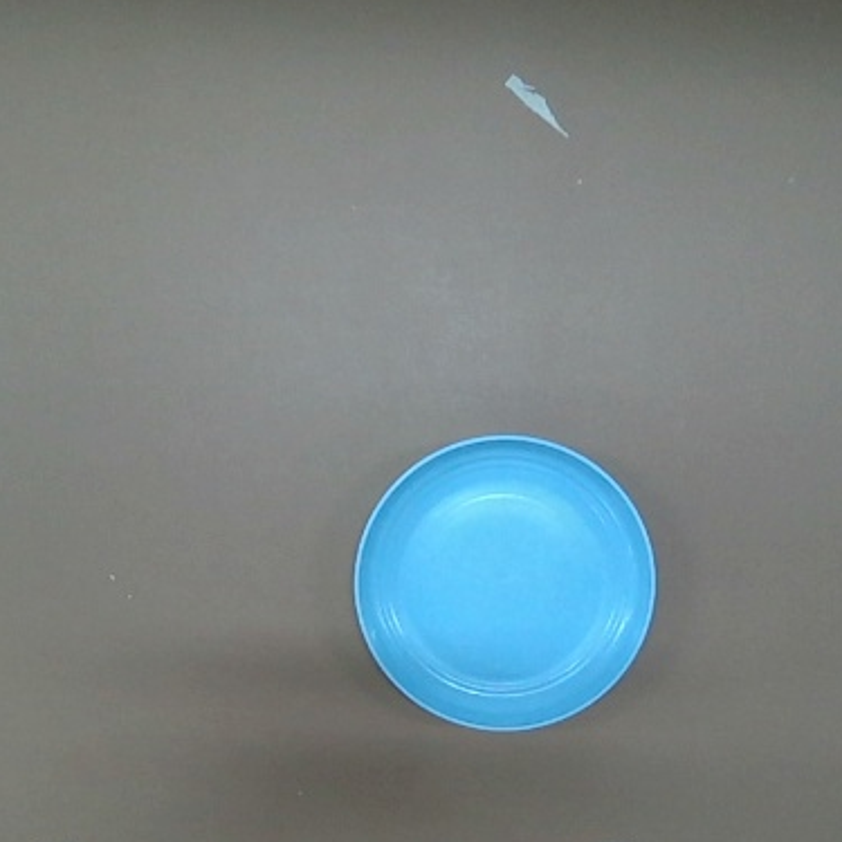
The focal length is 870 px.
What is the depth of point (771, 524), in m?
0.587
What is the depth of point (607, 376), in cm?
58.3
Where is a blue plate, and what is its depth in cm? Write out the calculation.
Pixel: (504, 560)
Edge pixels: (400, 688), (610, 478)
Span in pixels = sqrt((610 - 400)**2 + (688 - 478)**2) = 297 px
Real span ~ 19.6 cm
Depth = focal length * real span / span in pixels = 870 * 19.6 / 297 = 57.4 cm
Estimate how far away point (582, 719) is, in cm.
60.5
